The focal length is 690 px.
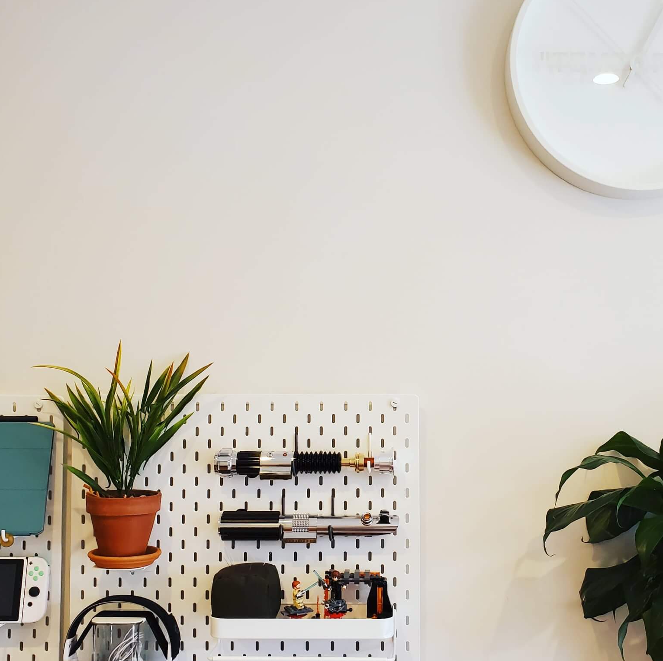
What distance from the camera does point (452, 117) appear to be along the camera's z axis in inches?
50.2

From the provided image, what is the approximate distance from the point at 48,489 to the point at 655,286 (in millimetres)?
1130

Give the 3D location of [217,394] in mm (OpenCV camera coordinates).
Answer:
(-201, 113, 1231)

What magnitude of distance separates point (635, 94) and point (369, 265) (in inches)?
22.3

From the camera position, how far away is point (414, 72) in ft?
4.23

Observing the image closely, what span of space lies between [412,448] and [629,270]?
1.66 ft

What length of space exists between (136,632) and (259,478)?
317 millimetres

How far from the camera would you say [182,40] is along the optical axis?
1.32 metres

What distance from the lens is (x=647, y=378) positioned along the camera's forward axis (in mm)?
1208

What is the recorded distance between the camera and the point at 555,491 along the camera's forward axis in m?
1.19

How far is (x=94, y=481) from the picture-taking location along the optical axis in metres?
1.14

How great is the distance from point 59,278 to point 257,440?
47cm

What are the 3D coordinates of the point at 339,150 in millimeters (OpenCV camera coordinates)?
(16, -328, 1283)

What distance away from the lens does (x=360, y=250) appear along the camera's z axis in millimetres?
1260

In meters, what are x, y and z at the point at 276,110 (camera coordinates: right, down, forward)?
(-0.10, -0.40, 1.30)

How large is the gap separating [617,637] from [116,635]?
2.77 feet

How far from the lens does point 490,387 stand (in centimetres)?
122

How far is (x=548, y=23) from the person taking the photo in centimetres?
125
